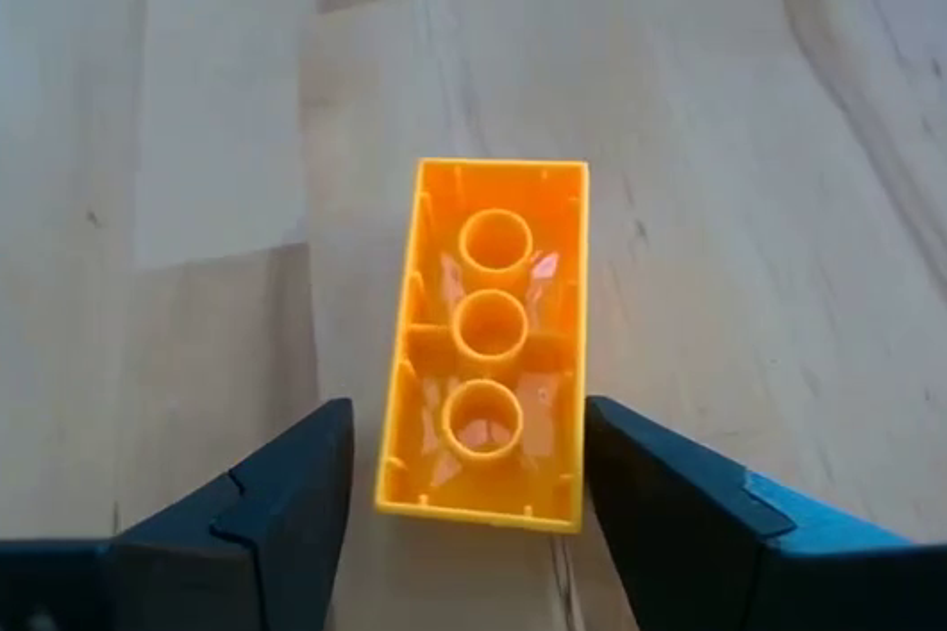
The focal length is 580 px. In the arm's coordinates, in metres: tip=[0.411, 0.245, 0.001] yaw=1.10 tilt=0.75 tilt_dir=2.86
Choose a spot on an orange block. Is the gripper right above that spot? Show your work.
Orange block: pixel (483, 444)
Where the gripper would land: (475, 421)
Error right in the image ≈ 0.002 m
Error up in the image ≈ -0.006 m
Image right, in the arm's axes = (cos(yaw), sin(yaw)) = (cos(1.10), sin(1.10)) = (0.454, 0.891)
Image up, in the arm's axes = (-sin(yaw), cos(yaw)) = (-0.891, 0.454)
Move = error right * image right + error up * image up = 0.002 * (0.454, 0.891) + (-0.006) * (-0.891, 0.454) = (0.006, -0.001) m
New position = tip + move = (0.411, 0.245) + (0.006, -0.001) = (0.417, 0.244) m
Distance to move = sqrt(0.006^2 + (-0.001)^2) = 0.006 m
Lined up (within 0.02 m)? 0.006 < 0.02, so yes
